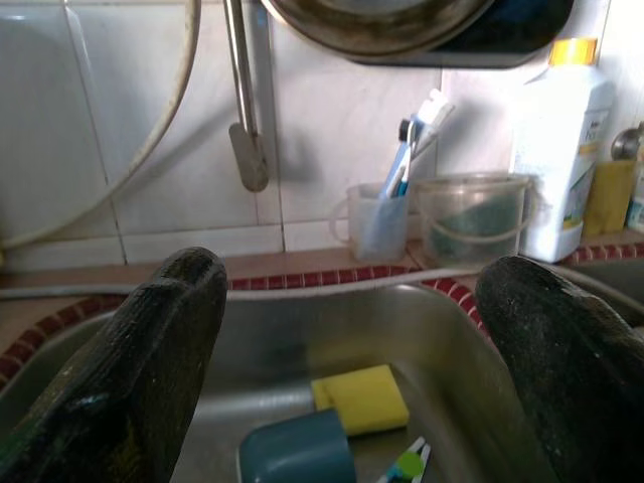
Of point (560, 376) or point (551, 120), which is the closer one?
point (560, 376)

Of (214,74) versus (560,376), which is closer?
(560,376)

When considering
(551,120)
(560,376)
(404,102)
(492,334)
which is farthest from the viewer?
(404,102)

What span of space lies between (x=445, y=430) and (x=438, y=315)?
114 millimetres

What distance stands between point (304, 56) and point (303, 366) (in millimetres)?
337

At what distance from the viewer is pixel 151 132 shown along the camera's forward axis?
39.3 cm

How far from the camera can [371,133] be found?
461 mm

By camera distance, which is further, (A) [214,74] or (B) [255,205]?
(B) [255,205]

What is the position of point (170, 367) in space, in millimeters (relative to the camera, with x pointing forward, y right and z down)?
(69, -26, 22)

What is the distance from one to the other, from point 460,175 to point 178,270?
17.80 inches

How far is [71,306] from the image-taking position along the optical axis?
39.1cm

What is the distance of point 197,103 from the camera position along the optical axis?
16.59 inches

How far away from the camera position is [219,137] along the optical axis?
1.436 feet

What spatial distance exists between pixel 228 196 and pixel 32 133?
20.4 centimetres

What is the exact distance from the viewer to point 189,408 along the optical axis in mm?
79

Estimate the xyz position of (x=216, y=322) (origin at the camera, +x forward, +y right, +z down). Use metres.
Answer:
(0.095, -0.026, 0.019)

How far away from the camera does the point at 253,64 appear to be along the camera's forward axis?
1.369 ft

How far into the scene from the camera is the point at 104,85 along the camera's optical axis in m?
0.41

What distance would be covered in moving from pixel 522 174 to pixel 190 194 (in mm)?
366

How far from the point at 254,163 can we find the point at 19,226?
0.912 feet

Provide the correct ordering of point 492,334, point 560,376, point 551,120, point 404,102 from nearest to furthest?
point 560,376 < point 492,334 < point 551,120 < point 404,102

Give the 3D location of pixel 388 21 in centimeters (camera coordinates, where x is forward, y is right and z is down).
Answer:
(35.8, 5.7, -19.5)

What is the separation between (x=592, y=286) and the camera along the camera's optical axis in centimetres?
45.3
